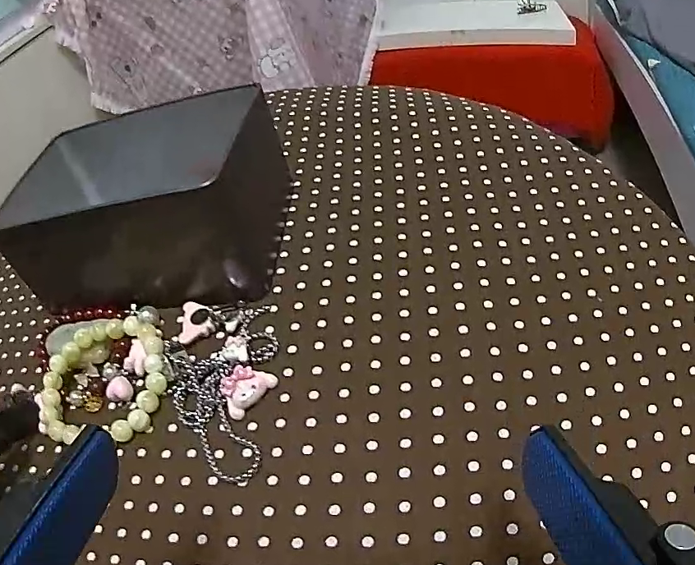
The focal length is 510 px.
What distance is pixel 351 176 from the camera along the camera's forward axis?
28.9 centimetres

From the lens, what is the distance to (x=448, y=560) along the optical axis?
0.142 meters

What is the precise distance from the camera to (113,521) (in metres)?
0.167

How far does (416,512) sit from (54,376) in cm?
17.1

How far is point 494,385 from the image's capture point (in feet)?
0.602

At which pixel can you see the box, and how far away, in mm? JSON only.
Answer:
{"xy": [156, 207], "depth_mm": 196}

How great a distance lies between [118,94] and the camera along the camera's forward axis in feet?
3.359

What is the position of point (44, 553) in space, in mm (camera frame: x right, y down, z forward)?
(-51, 47, 67)

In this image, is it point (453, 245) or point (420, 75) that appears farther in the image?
point (420, 75)

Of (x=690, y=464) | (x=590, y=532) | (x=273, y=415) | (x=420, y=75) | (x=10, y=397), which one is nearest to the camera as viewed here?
(x=590, y=532)

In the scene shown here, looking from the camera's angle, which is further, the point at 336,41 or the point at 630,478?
the point at 336,41

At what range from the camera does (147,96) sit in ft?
3.400

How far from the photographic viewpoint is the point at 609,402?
168 mm

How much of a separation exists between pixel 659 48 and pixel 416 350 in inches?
44.99

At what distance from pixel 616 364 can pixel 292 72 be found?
2.780 ft

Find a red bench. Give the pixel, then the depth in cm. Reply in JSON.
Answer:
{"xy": [485, 75], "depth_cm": 124.2}

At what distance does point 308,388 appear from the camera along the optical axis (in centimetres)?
19.8

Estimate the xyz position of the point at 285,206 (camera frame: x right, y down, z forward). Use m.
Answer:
(-0.034, -0.042, 0.277)

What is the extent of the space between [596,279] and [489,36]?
1.222 m
